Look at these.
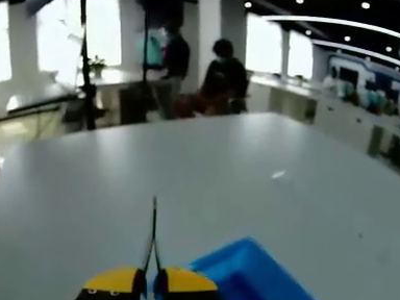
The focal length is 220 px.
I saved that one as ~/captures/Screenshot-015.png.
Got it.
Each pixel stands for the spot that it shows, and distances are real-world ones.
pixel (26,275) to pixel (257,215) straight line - 0.360 m
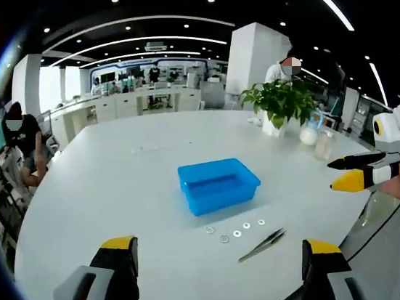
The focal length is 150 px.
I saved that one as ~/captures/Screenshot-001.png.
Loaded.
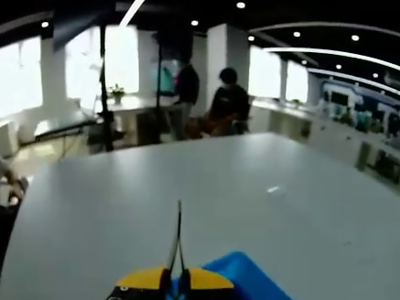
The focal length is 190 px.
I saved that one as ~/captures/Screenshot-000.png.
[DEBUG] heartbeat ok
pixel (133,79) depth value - 4.010 m
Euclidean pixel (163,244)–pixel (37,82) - 4.527 m
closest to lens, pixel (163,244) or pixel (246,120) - Pixel (163,244)
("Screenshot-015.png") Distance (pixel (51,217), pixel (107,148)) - 0.279 m
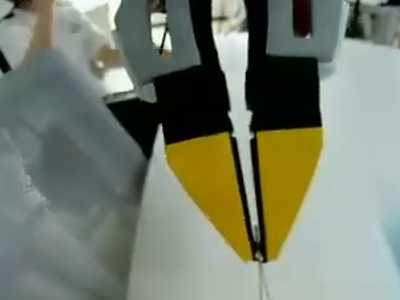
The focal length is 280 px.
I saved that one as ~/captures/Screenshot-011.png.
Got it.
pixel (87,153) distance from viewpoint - 0.244 m
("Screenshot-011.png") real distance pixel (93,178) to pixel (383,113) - 0.371 m
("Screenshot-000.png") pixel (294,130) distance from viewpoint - 3.281 m
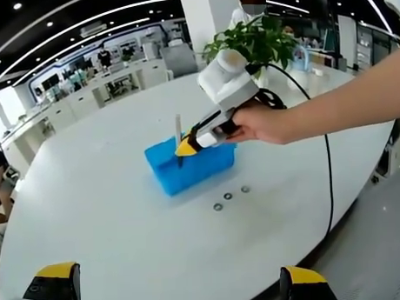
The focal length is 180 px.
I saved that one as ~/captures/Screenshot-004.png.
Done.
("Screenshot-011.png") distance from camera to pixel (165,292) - 0.178 m
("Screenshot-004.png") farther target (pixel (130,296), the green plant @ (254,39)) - The green plant @ (254,39)
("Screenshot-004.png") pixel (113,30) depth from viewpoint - 4.149 m
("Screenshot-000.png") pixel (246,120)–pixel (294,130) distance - 1.510 m
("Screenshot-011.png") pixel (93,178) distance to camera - 0.245 m
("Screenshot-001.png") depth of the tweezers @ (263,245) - 0.233 m
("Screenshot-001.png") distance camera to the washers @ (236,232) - 0.265 m
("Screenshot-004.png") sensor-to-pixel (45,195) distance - 0.425 m
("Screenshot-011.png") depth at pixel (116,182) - 0.265 m
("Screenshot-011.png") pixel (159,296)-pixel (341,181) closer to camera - Pixel (159,296)
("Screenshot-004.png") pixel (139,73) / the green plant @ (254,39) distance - 2.455 m
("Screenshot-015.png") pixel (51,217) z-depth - 0.280 m
